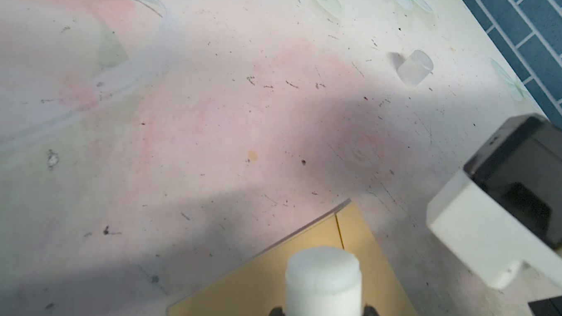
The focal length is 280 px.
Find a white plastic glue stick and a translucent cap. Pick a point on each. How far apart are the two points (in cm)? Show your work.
White plastic glue stick: pixel (324, 299), depth ≈ 7.3 cm
Translucent cap: pixel (414, 68), depth ≈ 28.3 cm
Gap in the image plane ≈ 15.1 cm
Depth gap = 28.3 − 7.3 = 21.0 cm
Distance = √(gap in the image plane² + depth gap²) = √(15.1² + 21.0²) = 25.9 cm
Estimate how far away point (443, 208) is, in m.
0.09
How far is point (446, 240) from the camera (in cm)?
9.0
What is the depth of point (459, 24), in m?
0.47
